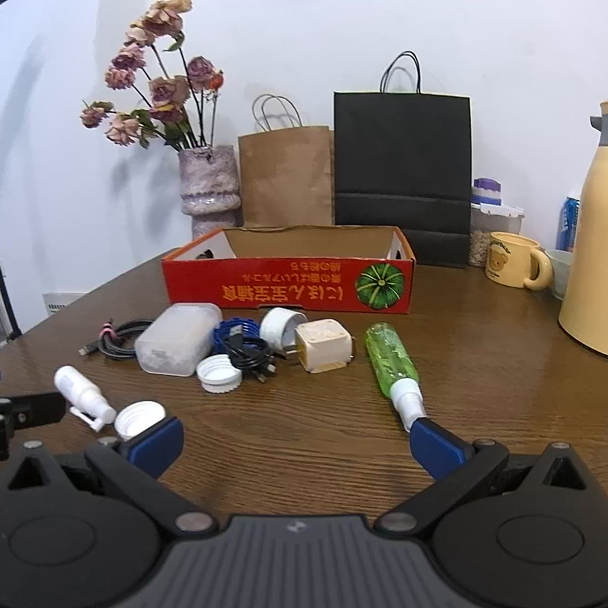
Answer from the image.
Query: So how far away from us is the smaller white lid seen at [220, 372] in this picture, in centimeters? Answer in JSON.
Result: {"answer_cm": 29.1}
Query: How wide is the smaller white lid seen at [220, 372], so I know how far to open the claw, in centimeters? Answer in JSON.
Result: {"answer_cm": 3.2}
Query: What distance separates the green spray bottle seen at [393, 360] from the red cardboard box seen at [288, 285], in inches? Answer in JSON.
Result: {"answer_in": 7.5}
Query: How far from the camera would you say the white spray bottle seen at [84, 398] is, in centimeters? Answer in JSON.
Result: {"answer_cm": 24.9}
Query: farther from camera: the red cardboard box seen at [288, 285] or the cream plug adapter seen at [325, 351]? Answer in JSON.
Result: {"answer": "red cardboard box"}
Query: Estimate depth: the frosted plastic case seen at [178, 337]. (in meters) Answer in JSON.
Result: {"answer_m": 0.309}
